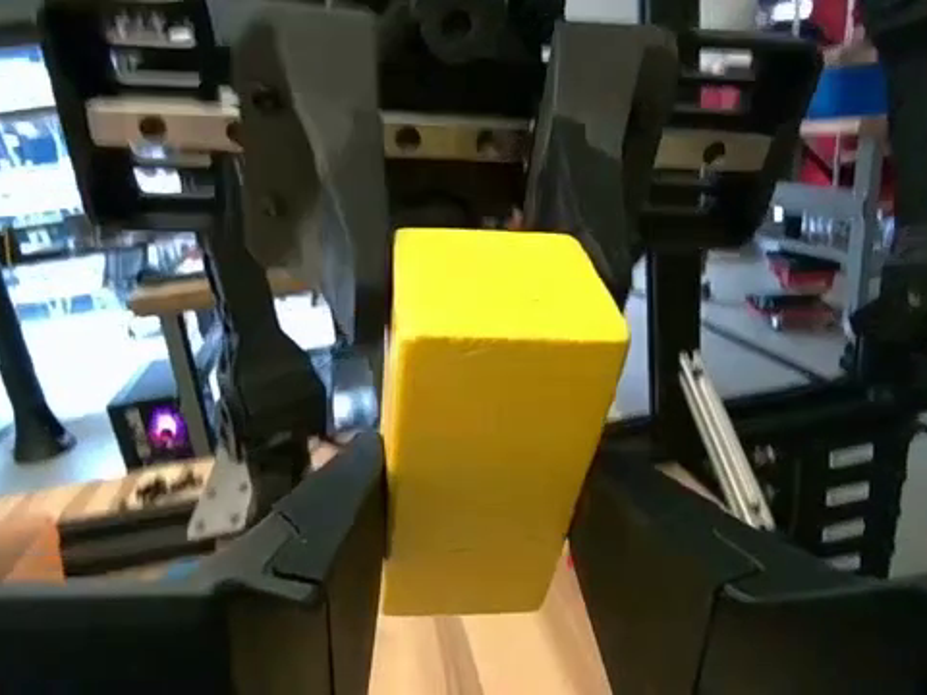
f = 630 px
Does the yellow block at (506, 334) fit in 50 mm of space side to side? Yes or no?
yes
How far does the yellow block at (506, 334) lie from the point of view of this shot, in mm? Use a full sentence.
The yellow block at (506, 334) appears at a camera distance of 79 mm.
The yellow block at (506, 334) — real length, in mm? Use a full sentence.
The longest side of the yellow block at (506, 334) is approximately 64 mm.
